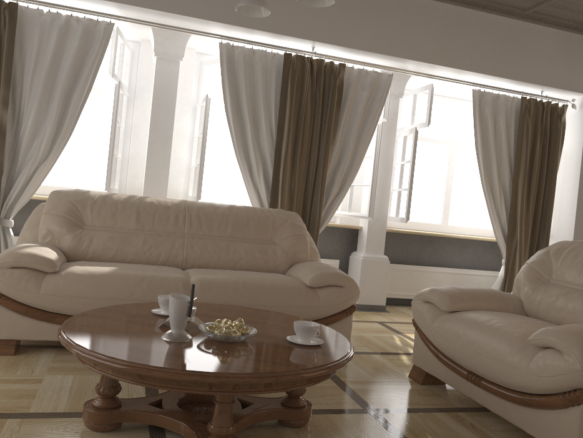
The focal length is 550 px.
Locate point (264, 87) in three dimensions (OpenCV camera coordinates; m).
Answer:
(-0.23, -1.10, 4.61)

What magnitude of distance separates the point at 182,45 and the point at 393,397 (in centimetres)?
337

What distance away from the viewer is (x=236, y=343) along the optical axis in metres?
2.09

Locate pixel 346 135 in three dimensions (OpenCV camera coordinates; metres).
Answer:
(0.49, -0.73, 4.89)

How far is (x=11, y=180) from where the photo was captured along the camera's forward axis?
13.7ft

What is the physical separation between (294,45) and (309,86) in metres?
0.39

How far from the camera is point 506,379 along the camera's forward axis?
95.0 inches

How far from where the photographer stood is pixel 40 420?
2.17 metres

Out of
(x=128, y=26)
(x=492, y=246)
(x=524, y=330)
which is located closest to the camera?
(x=524, y=330)

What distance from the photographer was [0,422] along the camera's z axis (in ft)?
6.96

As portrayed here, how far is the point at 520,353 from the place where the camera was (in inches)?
93.5

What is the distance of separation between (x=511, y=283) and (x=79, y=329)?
14.3ft

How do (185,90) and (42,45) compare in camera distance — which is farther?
(185,90)

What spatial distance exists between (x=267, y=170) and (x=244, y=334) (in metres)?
2.69

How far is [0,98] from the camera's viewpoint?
4004mm

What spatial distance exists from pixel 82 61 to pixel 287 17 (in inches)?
64.8

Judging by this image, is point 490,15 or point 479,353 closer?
point 479,353

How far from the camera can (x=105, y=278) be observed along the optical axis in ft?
9.97

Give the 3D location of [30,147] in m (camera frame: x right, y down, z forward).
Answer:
(-1.97, -0.54, 4.18)

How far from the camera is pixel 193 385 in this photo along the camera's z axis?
1.76m

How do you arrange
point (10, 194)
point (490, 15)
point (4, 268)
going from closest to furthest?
point (4, 268)
point (10, 194)
point (490, 15)

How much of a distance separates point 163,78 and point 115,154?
770 millimetres

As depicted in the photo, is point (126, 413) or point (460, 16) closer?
point (126, 413)
